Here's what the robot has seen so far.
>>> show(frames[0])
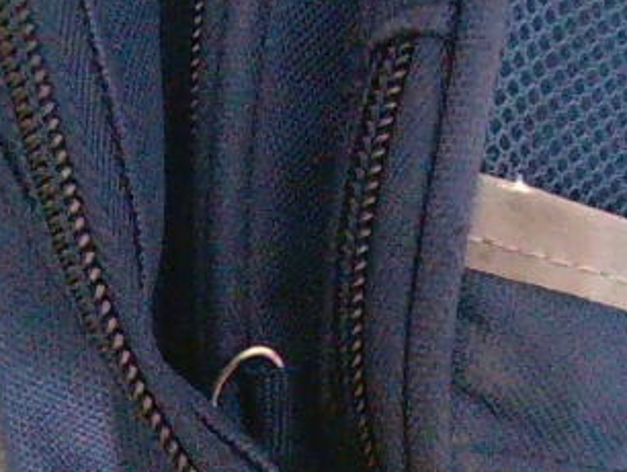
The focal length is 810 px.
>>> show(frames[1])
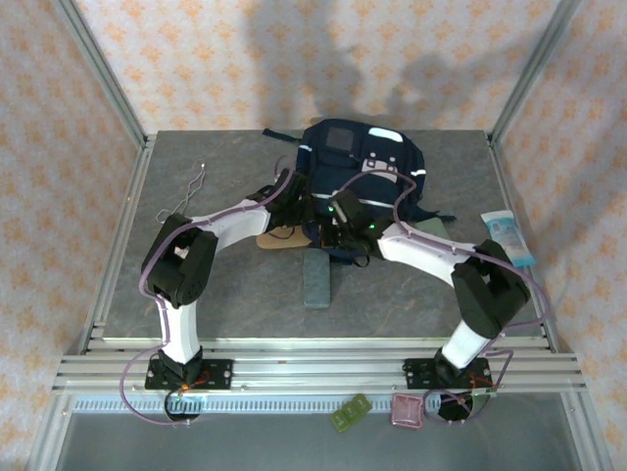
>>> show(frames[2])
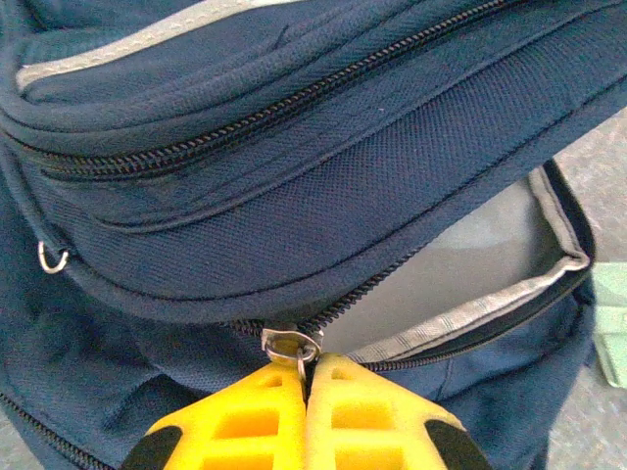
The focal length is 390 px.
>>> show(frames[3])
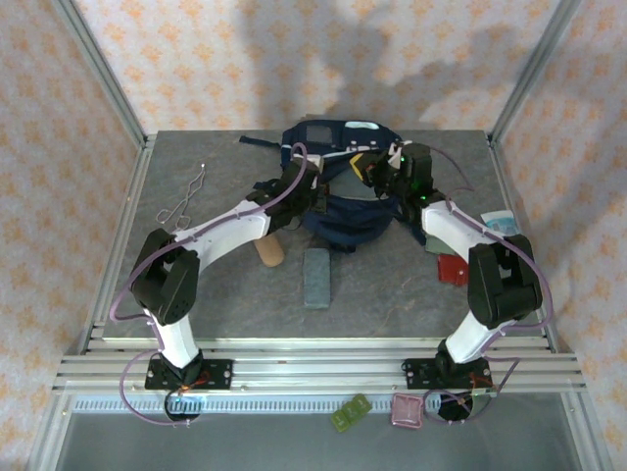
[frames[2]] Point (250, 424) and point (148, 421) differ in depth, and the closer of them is point (250, 424).
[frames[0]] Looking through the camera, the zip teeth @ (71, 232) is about 0.078 meters away.
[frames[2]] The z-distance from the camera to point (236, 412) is 0.071 meters.
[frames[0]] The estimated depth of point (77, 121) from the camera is 0.078 meters.
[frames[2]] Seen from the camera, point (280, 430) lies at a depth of 0.062 meters.
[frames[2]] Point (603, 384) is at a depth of 0.312 meters.
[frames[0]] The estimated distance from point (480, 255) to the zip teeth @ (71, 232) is 0.044 meters.
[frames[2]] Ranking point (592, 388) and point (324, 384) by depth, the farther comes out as point (592, 388).
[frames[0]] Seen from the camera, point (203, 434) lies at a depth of 0.077 meters.
